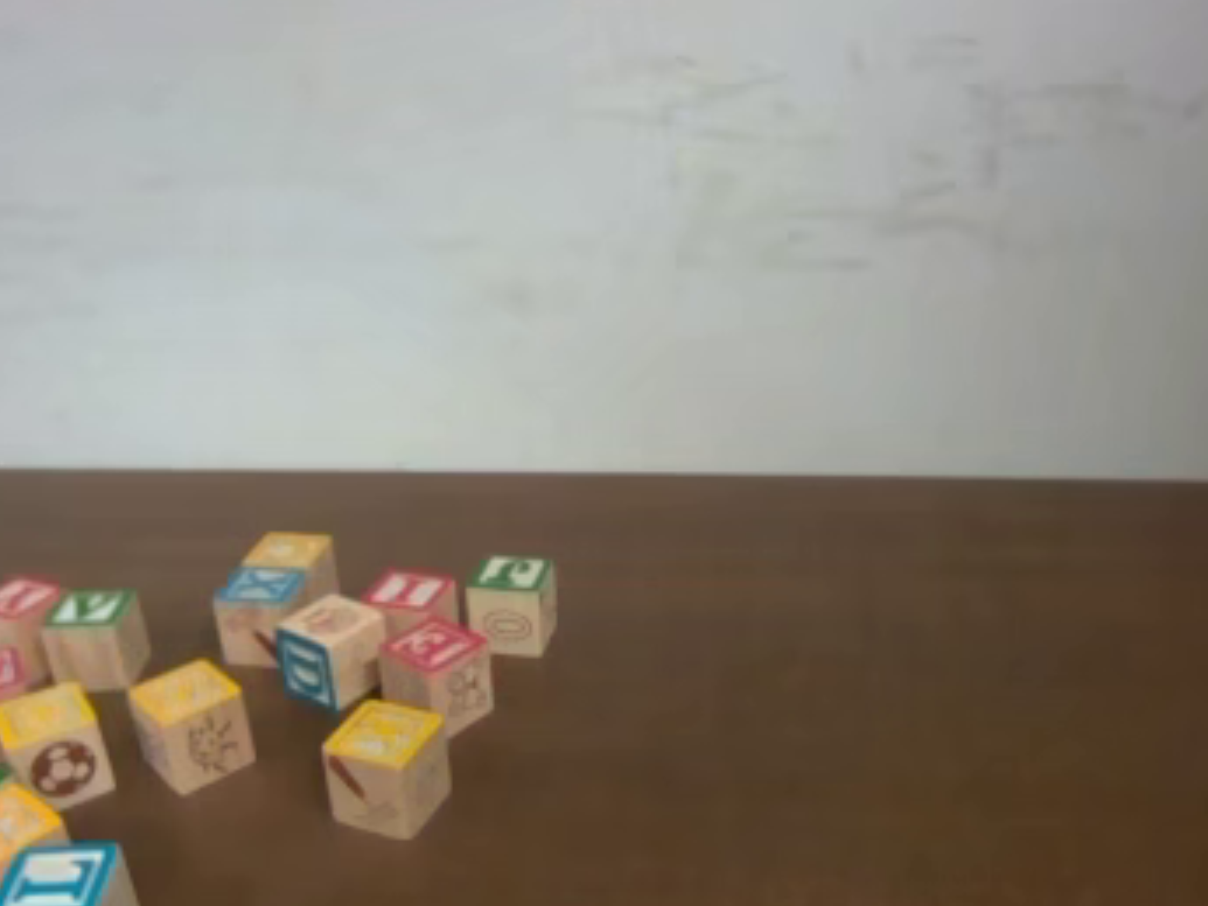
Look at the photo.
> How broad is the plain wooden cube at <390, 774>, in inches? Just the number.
1.6
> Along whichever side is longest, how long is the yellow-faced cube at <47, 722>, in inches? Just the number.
1.6
